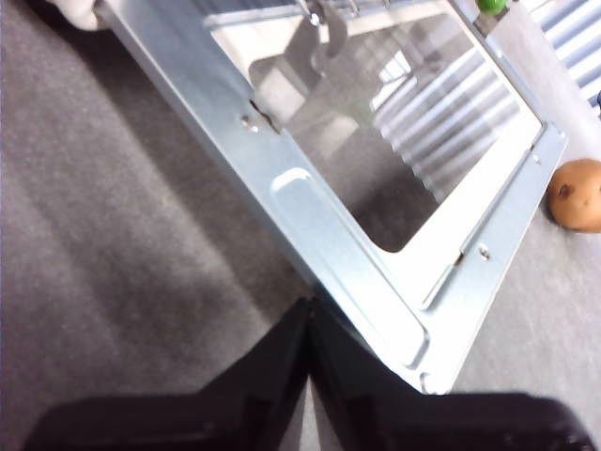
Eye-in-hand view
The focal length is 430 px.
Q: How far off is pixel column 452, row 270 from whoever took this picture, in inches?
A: The depth is 6.7 in.
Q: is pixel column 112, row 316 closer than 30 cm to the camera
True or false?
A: True.
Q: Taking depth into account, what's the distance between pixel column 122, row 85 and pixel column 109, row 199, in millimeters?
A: Around 52 mm, point to point.
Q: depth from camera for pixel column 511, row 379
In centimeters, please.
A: Around 24.9 cm.
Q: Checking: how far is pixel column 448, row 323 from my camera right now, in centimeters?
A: 15.2 cm or so.
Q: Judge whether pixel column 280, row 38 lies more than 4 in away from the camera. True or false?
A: True.
